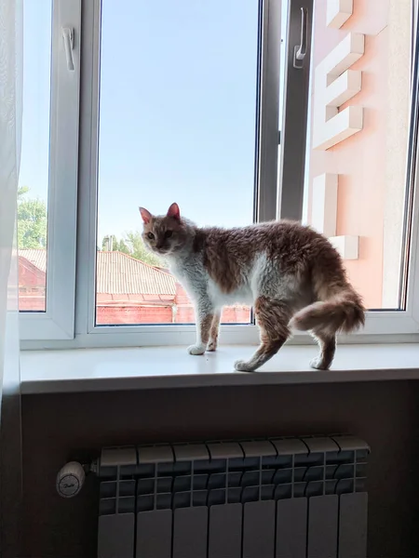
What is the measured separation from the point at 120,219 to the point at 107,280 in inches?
7.5

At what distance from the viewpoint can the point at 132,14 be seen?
115cm

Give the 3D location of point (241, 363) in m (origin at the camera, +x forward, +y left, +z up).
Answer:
(0.94, -0.08, -0.20)

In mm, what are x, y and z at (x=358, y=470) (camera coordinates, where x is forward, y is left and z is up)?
(995, -380, -490)

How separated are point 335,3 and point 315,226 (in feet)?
2.37

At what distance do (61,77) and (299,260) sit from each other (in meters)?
0.84

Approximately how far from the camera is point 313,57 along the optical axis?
4.09ft

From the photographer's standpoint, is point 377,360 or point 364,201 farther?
point 364,201

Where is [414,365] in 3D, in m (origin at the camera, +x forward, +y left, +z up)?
(1.04, -0.55, -0.23)

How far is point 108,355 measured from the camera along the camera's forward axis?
107 centimetres

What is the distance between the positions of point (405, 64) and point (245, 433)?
139cm

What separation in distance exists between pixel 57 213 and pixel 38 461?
66cm

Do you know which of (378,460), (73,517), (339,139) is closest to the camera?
(73,517)

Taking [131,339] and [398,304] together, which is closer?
[131,339]

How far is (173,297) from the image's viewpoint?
1.25 m

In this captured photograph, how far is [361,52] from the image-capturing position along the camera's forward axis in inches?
51.8

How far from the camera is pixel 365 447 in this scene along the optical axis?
3.24 ft

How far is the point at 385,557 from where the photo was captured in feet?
3.77

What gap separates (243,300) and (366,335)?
547mm

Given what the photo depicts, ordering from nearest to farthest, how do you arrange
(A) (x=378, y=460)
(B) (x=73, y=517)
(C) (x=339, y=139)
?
(B) (x=73, y=517) → (A) (x=378, y=460) → (C) (x=339, y=139)

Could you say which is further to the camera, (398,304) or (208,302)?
(398,304)

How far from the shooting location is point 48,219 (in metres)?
1.12

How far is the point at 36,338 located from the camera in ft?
3.67
